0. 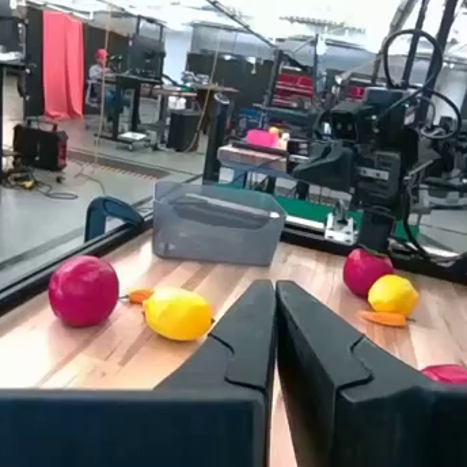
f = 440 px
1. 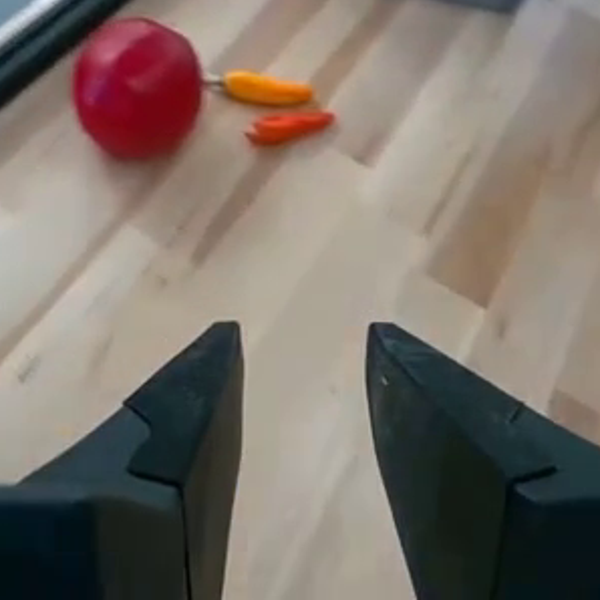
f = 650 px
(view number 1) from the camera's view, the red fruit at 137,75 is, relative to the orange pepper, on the left.
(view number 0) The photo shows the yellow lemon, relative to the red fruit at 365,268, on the left.
